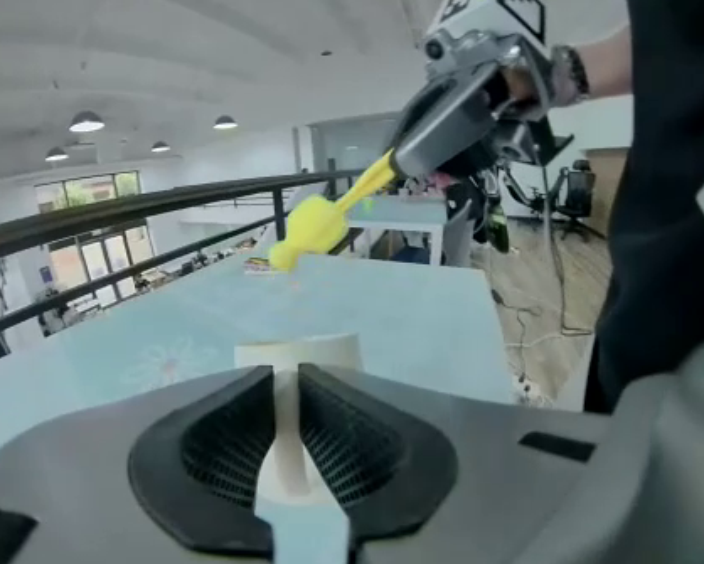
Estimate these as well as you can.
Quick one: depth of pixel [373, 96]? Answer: Roughly 460.2cm.
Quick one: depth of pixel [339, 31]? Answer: Roughly 335.9cm.
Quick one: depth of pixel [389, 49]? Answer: Roughly 405.1cm.
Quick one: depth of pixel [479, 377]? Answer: Roughly 35.5cm.
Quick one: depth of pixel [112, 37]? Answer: Roughly 150.7cm.
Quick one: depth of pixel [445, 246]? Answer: Roughly 144.0cm.
